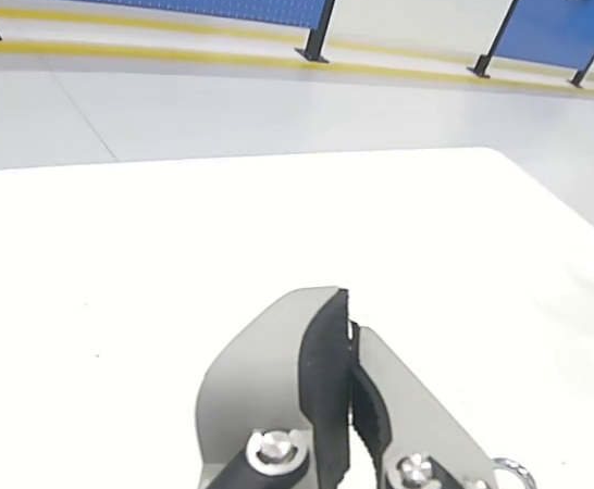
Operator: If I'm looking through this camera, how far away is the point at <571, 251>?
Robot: 0.65 metres.
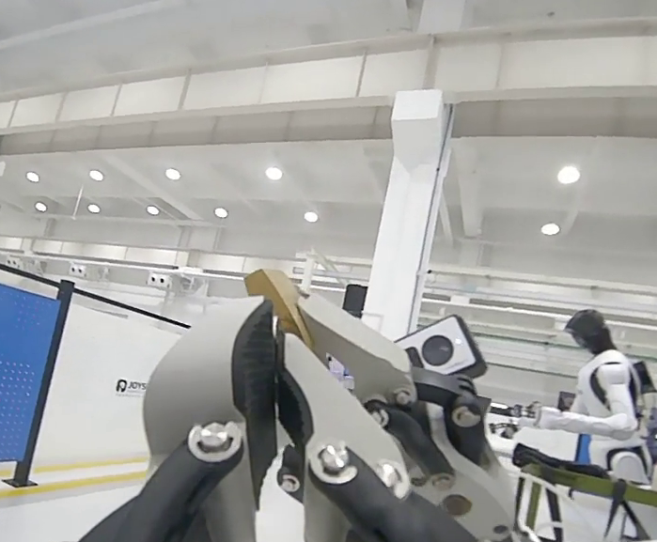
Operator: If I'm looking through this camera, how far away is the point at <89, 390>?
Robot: 2.64 metres.
